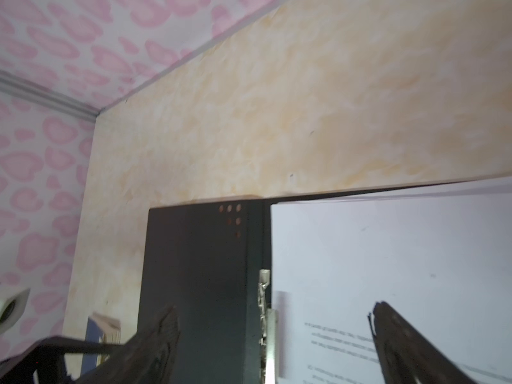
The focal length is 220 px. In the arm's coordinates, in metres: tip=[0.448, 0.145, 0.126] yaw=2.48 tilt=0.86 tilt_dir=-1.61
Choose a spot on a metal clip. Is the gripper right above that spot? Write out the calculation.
Metal clip: pixel (269, 317)
Spot straight below the gripper: (344, 277)
Error right in the image ~ -0.079 m
Error up in the image ~ -0.044 m
Image right, in the arm's axes = (cos(yaw), sin(yaw)) = (cos(2.48), sin(2.48)) = (-0.789, 0.614)
Image up, in the arm's axes = (-sin(yaw), cos(yaw)) = (-0.614, -0.789)
Move = error right * image right + error up * image up = -0.079 * (-0.789, 0.614) + (-0.044) * (-0.614, -0.789) = (0.089, -0.014) m
New position = tip + move = (0.448, 0.145) + (0.089, -0.014) = (0.537, 0.131) m
Length of the move = sqrt(0.089**2 + (-0.014)**2) = 0.090 m
Lined up (within 0.02 m)? 0.090 >= 0.02, so no
